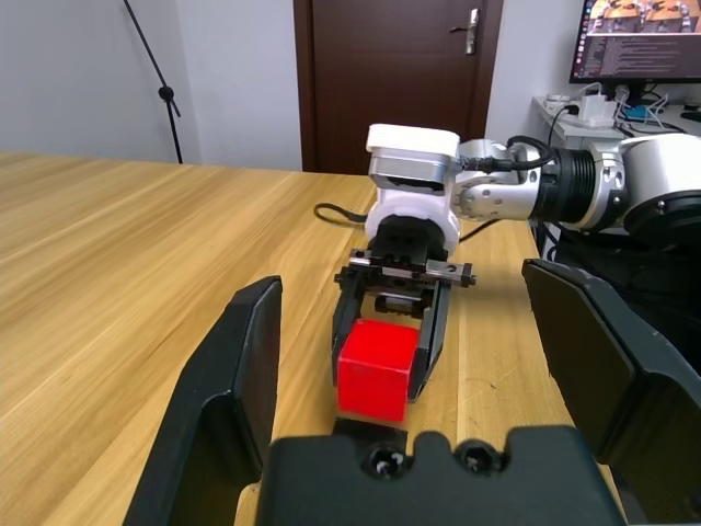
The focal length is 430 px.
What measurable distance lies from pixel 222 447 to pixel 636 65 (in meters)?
1.799

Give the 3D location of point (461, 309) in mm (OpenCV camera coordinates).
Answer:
(104, 42, 410)

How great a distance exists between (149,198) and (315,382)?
475 mm

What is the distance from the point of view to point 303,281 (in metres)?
0.454

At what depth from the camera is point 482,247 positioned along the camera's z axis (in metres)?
0.526

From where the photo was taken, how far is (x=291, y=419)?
0.291 meters

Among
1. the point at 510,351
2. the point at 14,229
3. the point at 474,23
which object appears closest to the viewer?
the point at 510,351

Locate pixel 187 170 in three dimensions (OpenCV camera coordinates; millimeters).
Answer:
(-297, -172, 779)

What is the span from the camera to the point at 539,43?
1.628 m

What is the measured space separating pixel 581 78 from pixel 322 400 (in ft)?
5.250

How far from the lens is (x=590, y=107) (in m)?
1.303

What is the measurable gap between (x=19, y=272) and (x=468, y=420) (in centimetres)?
46.9

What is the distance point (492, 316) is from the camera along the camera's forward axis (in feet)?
1.319

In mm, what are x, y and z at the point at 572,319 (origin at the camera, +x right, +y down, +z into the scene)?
(48, 12, 93)

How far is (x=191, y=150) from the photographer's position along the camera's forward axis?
2.040 metres

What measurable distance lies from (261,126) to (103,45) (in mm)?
696

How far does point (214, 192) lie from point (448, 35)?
1393 mm

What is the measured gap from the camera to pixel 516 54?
1.659 metres

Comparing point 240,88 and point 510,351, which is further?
point 240,88

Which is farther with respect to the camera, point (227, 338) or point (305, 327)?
point (305, 327)

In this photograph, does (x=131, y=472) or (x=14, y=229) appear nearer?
(x=131, y=472)

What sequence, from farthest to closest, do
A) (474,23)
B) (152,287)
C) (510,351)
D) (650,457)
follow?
(474,23), (152,287), (510,351), (650,457)

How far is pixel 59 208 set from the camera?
61.4 centimetres
